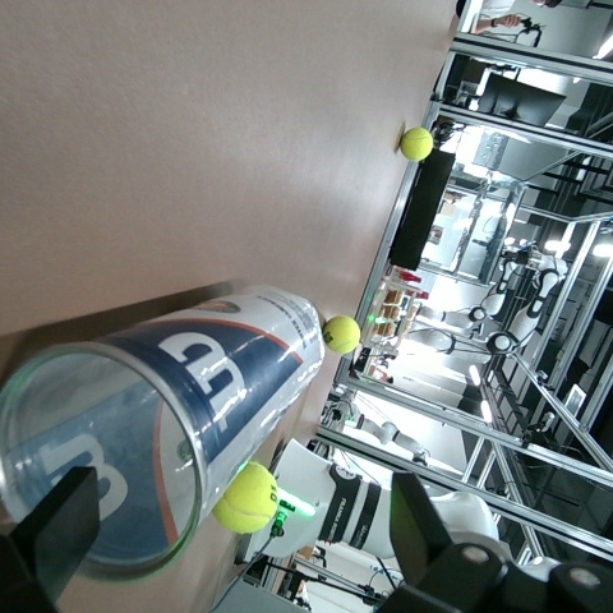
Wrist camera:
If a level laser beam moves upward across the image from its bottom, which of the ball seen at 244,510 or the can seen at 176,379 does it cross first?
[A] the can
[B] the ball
B

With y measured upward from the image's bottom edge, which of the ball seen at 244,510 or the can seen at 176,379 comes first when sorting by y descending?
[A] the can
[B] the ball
A

